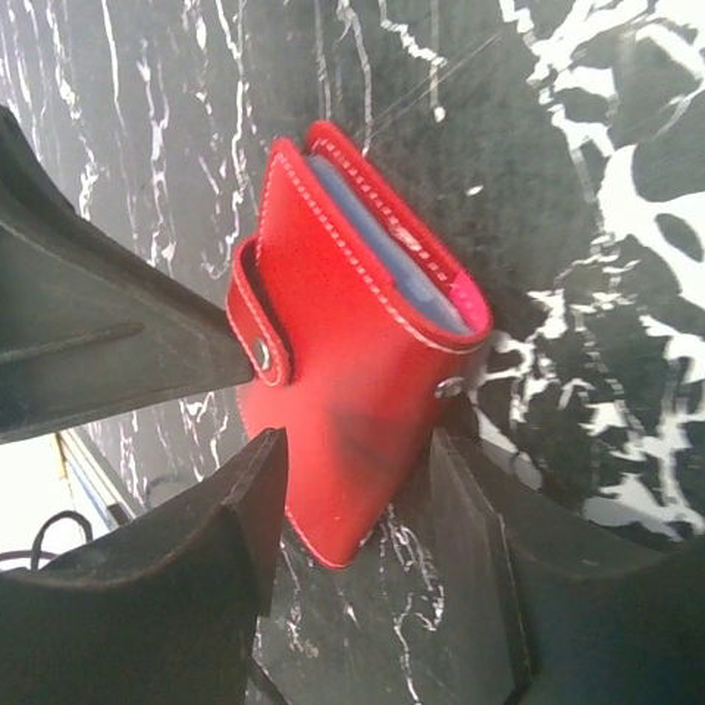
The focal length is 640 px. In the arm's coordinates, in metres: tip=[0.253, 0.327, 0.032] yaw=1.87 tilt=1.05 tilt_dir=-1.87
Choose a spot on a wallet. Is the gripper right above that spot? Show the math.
Wallet: pixel (359, 315)
Going straight down, the gripper lands at: (371, 436)
Offset right in the image: about 0.001 m
Offset up in the image: about 0.031 m
Image right, in the arm's axes = (cos(yaw), sin(yaw)) = (cos(1.87), sin(1.87)) = (-0.295, 0.956)
Image up, in the arm's axes = (-sin(yaw), cos(yaw)) = (-0.956, -0.295)
Move = offset right * image right + offset up * image up = 0.001 * (-0.295, 0.956) + 0.031 * (-0.956, -0.295) = (-0.030, -0.008) m
Goal = tip + move = (0.253, 0.327) + (-0.030, -0.008) = (0.223, 0.319) m
Length of the move = sqrt((-0.030)^2 + (-0.008)^2) = 0.031 m
Lined up (within 0.02 m)? 0.031 >= 0.02, so no
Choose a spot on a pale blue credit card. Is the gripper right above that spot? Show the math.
Pale blue credit card: pixel (410, 279)
Going straight down, the gripper lands at: (371, 436)
Offset right in the image: about 0.010 m
Offset up in the image: about 0.040 m
Image right, in the arm's axes = (cos(yaw), sin(yaw)) = (cos(1.87), sin(1.87)) = (-0.295, 0.956)
Image up, in the arm's axes = (-sin(yaw), cos(yaw)) = (-0.956, -0.295)
Move = offset right * image right + offset up * image up = 0.010 * (-0.295, 0.956) + 0.040 * (-0.956, -0.295) = (-0.041, -0.002) m
Goal = tip + move = (0.253, 0.327) + (-0.041, -0.002) = (0.212, 0.325) m
Length of the move = sqrt((-0.041)^2 + (-0.002)^2) = 0.041 m
Lined up (within 0.02 m)? 0.041 >= 0.02, so no
